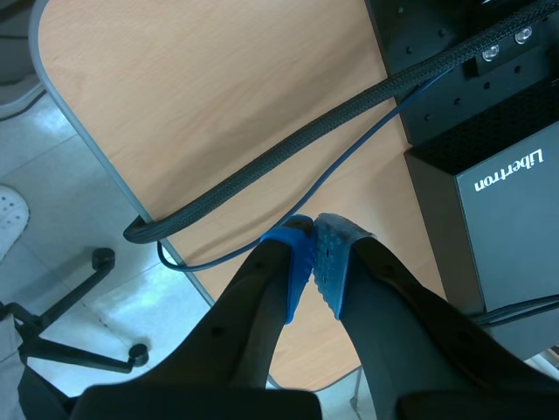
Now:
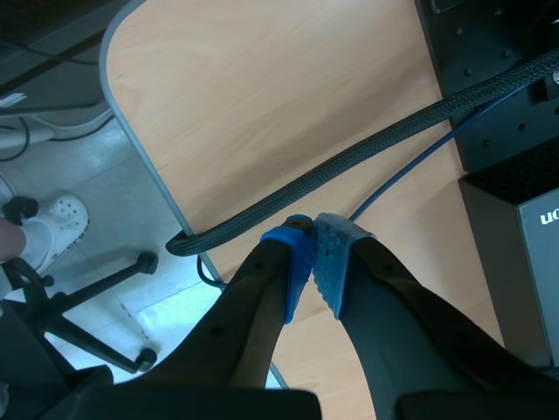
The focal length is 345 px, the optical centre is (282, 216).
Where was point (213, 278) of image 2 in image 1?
[176, 263]
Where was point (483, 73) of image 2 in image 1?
[423, 51]
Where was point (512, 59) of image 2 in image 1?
[447, 38]
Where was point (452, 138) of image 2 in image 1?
[398, 114]
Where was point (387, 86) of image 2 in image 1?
[335, 64]
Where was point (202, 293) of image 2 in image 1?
[160, 275]
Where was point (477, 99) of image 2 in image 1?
[418, 77]
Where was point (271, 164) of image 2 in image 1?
[226, 145]
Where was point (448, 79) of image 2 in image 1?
[392, 57]
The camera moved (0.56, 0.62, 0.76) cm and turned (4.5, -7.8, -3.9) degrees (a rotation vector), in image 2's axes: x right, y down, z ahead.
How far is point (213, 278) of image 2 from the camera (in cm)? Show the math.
In image 1: (176, 263)
Lens distortion: small
Without the rotation = (176, 263) rotated by (-4.5, 7.8, 3.9) degrees = (221, 283)
Disparity in x = 221 - 213 = 8 px, too small to triangulate
Depth by eye ≈ 32.6 cm
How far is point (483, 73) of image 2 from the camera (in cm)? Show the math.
In image 1: (423, 51)
Lens distortion: small
Without the rotation = (423, 51) rotated by (-4.5, 7.8, 3.9) degrees = (486, 85)
Disparity in y = 85 - 73 = 12 px
Pixels from centre = 85 - 216 = -131 px
Depth = (focal length × move down - pixels from centre × move ahead) / disparity = (345 × 0.62 - (-131) × 0.76) / 12 = (213.9 - (-99.56)) / 12 = 313.46 / 12 = 26.1 cm
